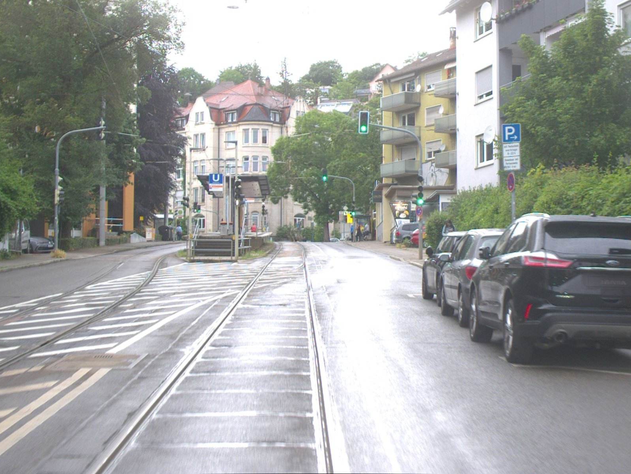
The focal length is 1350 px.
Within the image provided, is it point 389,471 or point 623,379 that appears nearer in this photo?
point 389,471

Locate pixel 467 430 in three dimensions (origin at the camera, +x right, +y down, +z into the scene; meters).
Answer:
(1.15, 1.45, 10.23)

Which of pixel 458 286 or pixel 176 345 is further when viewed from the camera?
pixel 458 286

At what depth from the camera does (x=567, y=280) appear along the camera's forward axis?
1449cm

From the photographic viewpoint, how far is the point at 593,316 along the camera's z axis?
14339 millimetres

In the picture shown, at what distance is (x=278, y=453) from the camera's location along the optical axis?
9.06 metres

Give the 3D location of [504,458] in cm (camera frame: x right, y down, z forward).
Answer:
(127, 147, 906)

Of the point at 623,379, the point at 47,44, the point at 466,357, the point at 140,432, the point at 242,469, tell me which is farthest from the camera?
the point at 47,44

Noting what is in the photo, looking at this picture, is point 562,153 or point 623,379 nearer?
point 623,379

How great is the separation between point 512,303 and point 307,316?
285 inches

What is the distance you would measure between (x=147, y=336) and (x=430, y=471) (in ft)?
33.3

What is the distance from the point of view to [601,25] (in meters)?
42.2

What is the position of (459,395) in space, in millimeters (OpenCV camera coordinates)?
(1315, 1437, 12354)

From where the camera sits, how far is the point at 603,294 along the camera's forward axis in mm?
14333

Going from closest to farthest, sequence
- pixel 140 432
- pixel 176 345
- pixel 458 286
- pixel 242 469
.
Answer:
1. pixel 242 469
2. pixel 140 432
3. pixel 176 345
4. pixel 458 286

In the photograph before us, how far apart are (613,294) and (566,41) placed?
3833 centimetres

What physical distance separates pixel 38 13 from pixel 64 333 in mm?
59242

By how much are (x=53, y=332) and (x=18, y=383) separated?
5959mm

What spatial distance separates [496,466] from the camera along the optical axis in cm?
880

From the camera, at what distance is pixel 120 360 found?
49.8 ft

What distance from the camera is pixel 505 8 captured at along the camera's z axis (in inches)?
2215

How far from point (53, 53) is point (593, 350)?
61232 mm

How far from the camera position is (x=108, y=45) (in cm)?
7434
